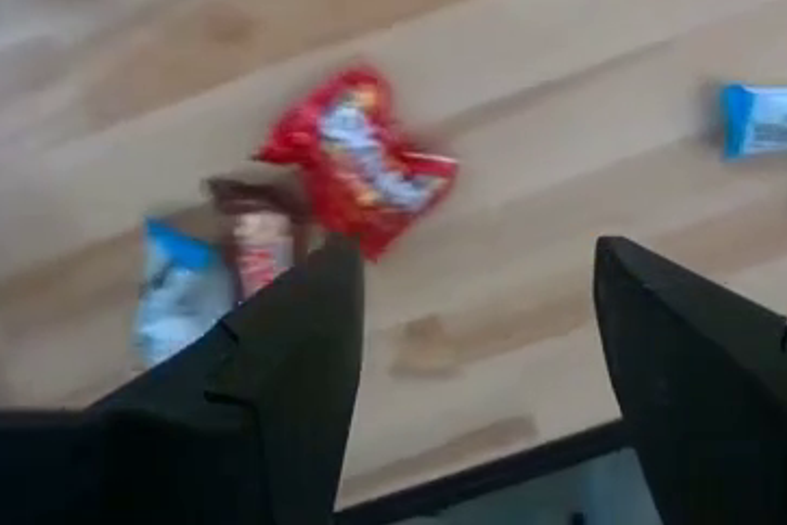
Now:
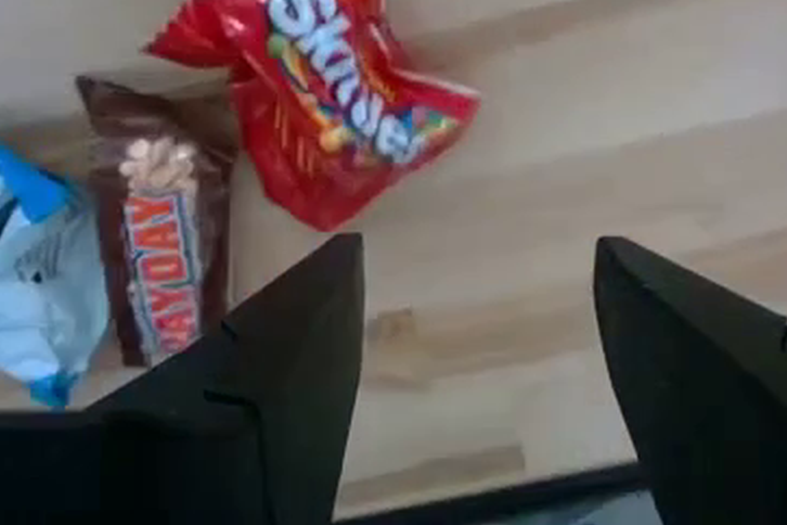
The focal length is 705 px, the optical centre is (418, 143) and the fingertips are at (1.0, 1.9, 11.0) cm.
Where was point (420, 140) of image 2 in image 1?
[424, 194]
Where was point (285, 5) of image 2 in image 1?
[333, 121]
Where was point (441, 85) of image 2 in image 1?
[433, 158]
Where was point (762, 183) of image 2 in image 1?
[659, 197]
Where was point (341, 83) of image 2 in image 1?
[371, 164]
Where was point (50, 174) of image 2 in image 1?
[196, 242]
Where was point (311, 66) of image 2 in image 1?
[350, 156]
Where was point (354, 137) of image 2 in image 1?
[382, 196]
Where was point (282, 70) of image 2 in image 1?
[333, 160]
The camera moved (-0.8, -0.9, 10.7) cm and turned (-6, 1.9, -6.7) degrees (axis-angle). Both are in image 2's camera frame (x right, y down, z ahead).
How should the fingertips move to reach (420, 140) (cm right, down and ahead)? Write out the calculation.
In image 1: (424, 194)
Lens distortion: small
Without the rotation = (424, 194) rotated by (6, -1.9, 6.7) degrees = (399, 119)
Disparity in x = 399 - 420 = -21 px
Pixels from centre = 399 - 418 = -19 px
Depth = (focal length · move right - pixels from centre · move ahead) / disparity = (705 · (-0.8) - (-19) · 10.7) / (-21) = (-564 - (-203.3)) / (-21) = -360.7 / (-21) = 17.2 cm
Right of the camera = (x - centre x) · depth / focal length = (420 - 418) · 17.2 / 705 = 0.0 cm
Down from the camera = (y - centre y) · depth / focal length = (140 - 143) · 17.2 / 705 = -0.1 cm
From the fingertips = (right, down, depth) - fingertips = (0.0, -0.1, 17.2) - (1.0, 1.9, 11.0) = (-1.0, -2.0, 6.2) cm
Between the fingers? no
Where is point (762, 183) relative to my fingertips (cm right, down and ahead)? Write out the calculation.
In image 1: (659, 197)
Lens distortion: small
Without the rotation = (659, 197) rotated by (6, -1.9, 6.7) degrees = (629, 149)
Disparity in x = 629 - 762 = -133 px
Pixels from centre = 629 - 418 = 211 px
Depth = (focal length · move right - pixels from centre · move ahead) / disparity = (705 · (-0.8) - 211 · 10.7) / (-133) = (-564 - 2257.7) / (-133) = -2821.7 / (-133) = 21.2 cm
Right of the camera = (x - centre x) · depth / focal length = (762 - 418) · 21.2 / 705 = 10.3 cm
Down from the camera = (y - centre y) · depth / focal length = (183 - 143) · 21.2 / 705 = 1.2 cm
From the fingertips = (right, down, depth) - fingertips = (10.3, 1.2, 21.2) - (1.0, 1.9, 11.0) = (9.3, -0.7, 10.2) cm
Between the fingers? no
